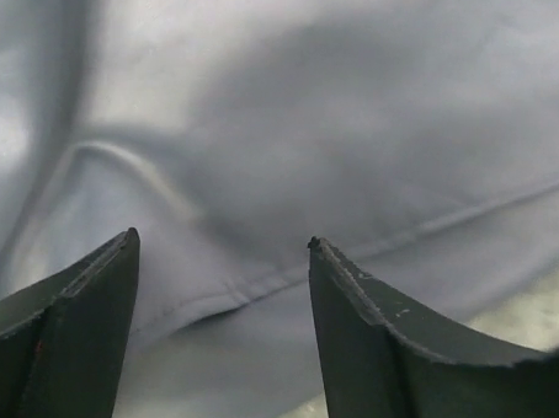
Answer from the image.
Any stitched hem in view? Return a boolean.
true

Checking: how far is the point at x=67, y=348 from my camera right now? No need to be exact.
3 in

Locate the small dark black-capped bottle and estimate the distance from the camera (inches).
small dark black-capped bottle not found

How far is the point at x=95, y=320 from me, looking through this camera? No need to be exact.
4 in

